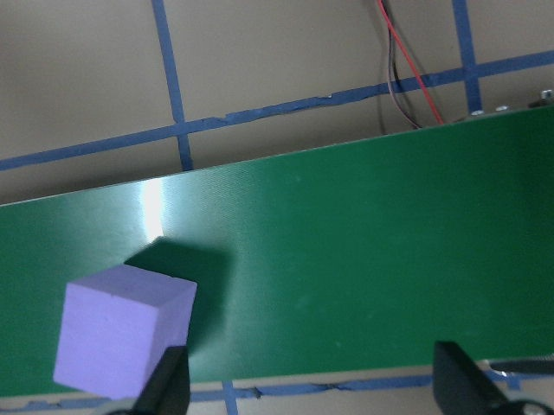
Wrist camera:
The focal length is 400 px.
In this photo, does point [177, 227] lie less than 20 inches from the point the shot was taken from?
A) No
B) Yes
B) Yes
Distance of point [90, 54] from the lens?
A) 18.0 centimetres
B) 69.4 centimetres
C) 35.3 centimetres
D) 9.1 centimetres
C) 35.3 centimetres
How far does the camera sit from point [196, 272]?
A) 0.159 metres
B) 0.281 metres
B) 0.281 metres
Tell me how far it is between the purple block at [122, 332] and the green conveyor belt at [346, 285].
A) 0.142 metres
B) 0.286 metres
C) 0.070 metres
A) 0.142 metres
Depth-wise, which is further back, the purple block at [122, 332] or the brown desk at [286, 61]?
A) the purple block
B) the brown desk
B) the brown desk
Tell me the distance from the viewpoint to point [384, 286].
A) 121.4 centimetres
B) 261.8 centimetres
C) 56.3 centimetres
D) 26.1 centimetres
D) 26.1 centimetres
